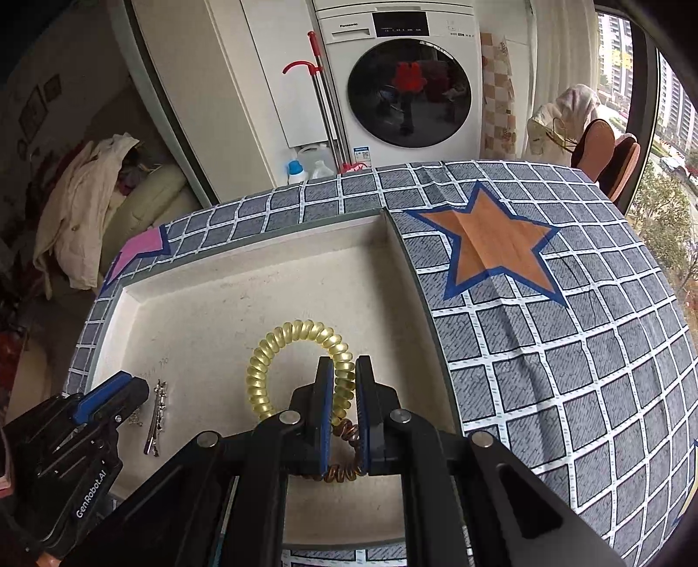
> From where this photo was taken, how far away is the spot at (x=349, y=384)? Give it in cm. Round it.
about 12 centimeters
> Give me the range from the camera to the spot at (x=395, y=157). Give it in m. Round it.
about 1.04 meters
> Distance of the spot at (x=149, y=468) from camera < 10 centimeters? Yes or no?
no
